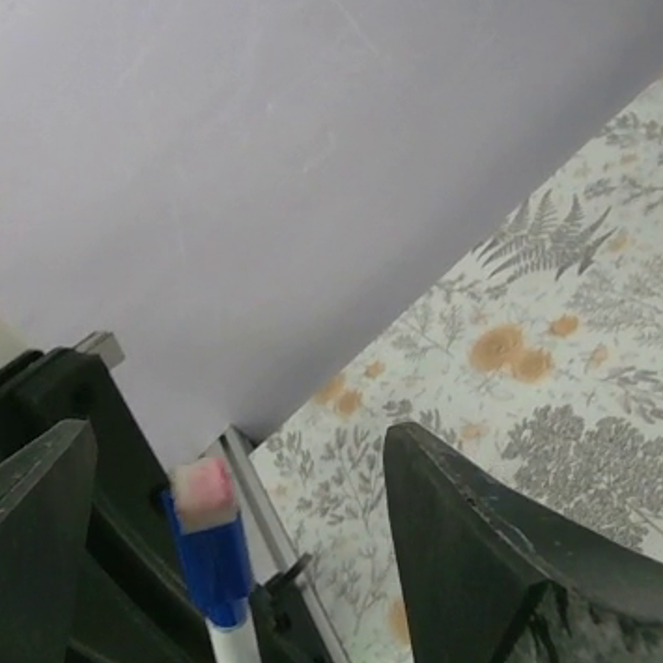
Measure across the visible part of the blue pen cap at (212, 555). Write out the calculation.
Physical size ≈ 1.2 cm
Endpoints: (182, 564), (245, 546)
Size in pixels = √((245 − 182)² + (564 − 546)²) = 66 px
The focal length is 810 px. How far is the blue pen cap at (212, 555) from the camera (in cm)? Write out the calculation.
Depth = focal length × physical size ÷ size in pixels = 810 × 1.2 ÷ 66 = 14.7 cm
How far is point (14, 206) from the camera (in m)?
0.661
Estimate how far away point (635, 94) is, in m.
0.727
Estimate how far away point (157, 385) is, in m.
0.769
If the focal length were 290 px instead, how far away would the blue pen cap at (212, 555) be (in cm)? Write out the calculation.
Depth = focal length × physical size ÷ size in pixels = 290 × 1.2 ÷ 66 = 5.3 cm
